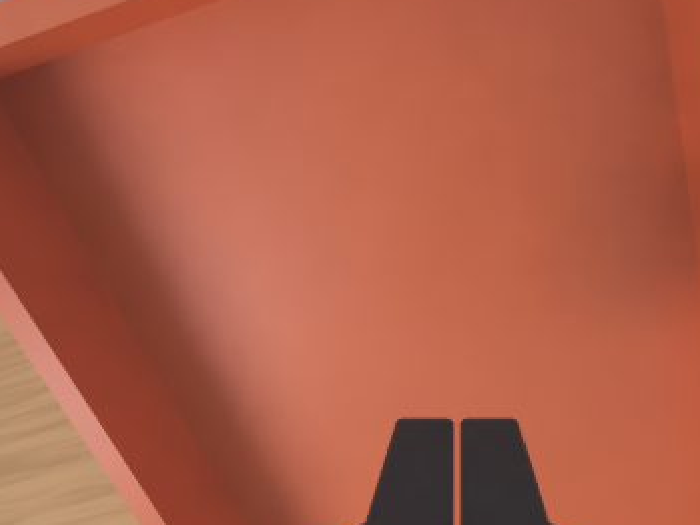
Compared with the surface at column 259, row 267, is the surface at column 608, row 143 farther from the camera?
no
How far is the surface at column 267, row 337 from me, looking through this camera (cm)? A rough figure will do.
14
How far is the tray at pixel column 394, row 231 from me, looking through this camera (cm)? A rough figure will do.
13
